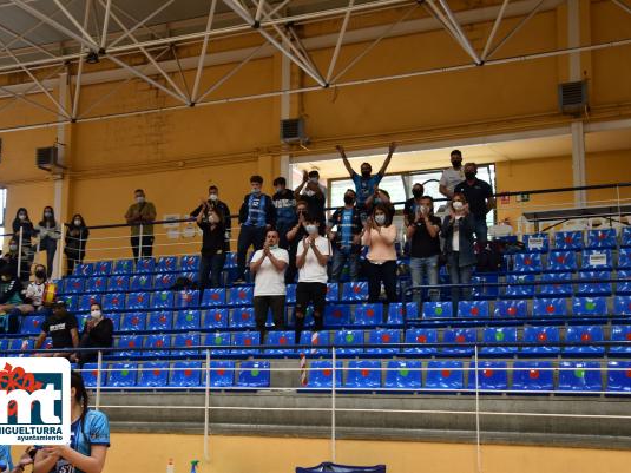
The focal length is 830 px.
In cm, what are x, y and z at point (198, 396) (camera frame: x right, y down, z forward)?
(-121, 166, 860)

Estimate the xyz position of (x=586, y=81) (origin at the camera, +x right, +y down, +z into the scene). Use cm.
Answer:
(451, -257, 1381)

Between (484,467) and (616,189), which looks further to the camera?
(616,189)

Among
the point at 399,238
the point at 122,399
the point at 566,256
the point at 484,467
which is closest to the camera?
the point at 484,467

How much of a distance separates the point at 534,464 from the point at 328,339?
9.90 feet

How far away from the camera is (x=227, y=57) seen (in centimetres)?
1685

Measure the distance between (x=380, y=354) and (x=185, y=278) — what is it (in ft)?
14.8

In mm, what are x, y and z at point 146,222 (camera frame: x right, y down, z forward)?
(-2845, -239, 13990)

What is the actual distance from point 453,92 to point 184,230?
5.85m

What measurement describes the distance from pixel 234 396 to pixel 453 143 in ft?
26.1

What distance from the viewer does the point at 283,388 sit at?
8.34m

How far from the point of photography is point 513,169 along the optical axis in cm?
1586

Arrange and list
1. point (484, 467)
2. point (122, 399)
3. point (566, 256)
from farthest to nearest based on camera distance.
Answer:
point (566, 256) → point (122, 399) → point (484, 467)

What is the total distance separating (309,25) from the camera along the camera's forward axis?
1627cm

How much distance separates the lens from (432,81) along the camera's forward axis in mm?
15141

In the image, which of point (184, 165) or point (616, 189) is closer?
point (616, 189)

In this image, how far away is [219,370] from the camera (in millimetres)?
9254

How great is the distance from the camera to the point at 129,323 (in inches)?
458

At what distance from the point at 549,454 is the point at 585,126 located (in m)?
8.23

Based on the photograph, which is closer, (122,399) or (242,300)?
(122,399)

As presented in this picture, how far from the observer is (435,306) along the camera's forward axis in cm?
968

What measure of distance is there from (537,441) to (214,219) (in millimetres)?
6074

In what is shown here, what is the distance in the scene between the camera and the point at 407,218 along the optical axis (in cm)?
1115
